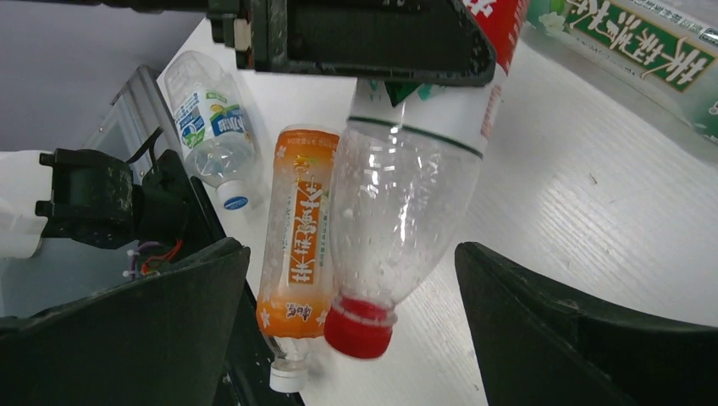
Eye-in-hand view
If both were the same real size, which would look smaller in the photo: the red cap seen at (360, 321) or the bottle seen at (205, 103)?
the bottle
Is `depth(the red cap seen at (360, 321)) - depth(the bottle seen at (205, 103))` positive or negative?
negative
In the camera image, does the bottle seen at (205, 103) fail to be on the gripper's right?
yes
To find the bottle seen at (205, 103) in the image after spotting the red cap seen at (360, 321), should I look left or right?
left
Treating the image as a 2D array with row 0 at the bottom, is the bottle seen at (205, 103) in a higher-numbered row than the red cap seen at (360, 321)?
yes
